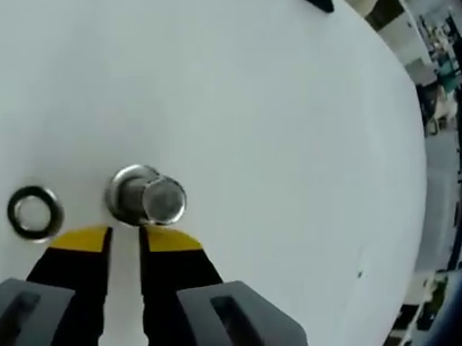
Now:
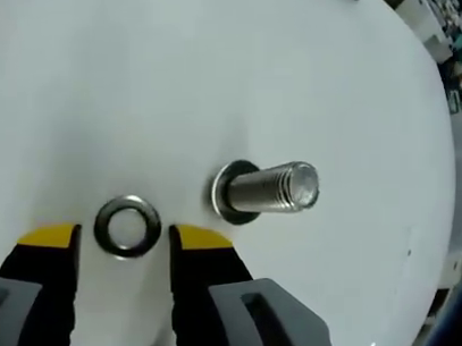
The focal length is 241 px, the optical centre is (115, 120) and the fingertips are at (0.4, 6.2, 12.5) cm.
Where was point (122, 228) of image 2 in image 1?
[29, 212]
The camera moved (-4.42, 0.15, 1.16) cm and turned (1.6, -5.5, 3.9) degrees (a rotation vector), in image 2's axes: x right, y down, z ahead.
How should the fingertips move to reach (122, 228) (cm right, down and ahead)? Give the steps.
Match in image 1: (29, 212)
Lens distortion: too large to triangulate
Depth: about 12.0 cm
Right of the camera: about 0.4 cm
Down from the camera: about 5.8 cm
From the fingertips = (right, down, depth) - fingertips = (0.4, 5.8, 12.0) - (0.4, 6.2, 12.5) = (0.0, -0.4, -0.5) cm
If I closed now, would that point be between the fingertips? yes
